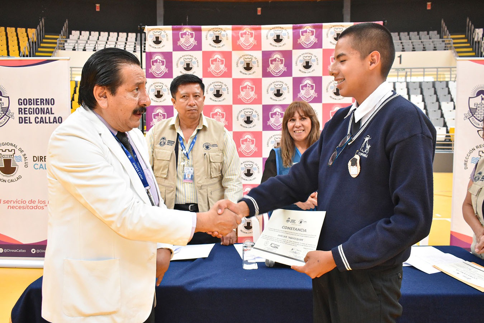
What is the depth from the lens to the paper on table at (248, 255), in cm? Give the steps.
Edge pixels: (235, 243), (262, 262)
Actual size across the view ~ 21.1 cm
Size in the image = sqrt((262 - 235)**2 + (262 - 243)**2) = 33 px
Focal length ~ 350 px
Distance from the camera = focal length * actual size / size in the image = 350 * 21.1 / 33 = 223.8 cm
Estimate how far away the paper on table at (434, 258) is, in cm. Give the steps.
Edge pixels: (405, 262), (464, 260)
Actual size across the view ~ 35.3 cm
Size in the image = sqrt((464 - 405)**2 + (262 - 260)**2) = 59 px
Distance from the camera = focal length * actual size / size in the image = 350 * 35.3 / 59 = 209.4 cm
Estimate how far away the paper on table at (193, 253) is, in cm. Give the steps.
Edge pixels: (171, 260), (214, 244)
Actual size across the view ~ 29.0 cm
Size in the image = sqrt((214 - 171)**2 + (260 - 244)**2) = 46 px
Distance from the camera = focal length * actual size / size in the image = 350 * 29.0 / 46 = 220.7 cm
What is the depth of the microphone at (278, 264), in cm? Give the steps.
Edge pixels: (264, 261), (289, 268)
Actual size across the view ~ 14.3 cm
Size in the image = sqrt((289 - 264)**2 + (268 - 261)**2) = 26 px
Distance from the camera = focal length * actual size / size in the image = 350 * 14.3 / 26 = 192.5 cm
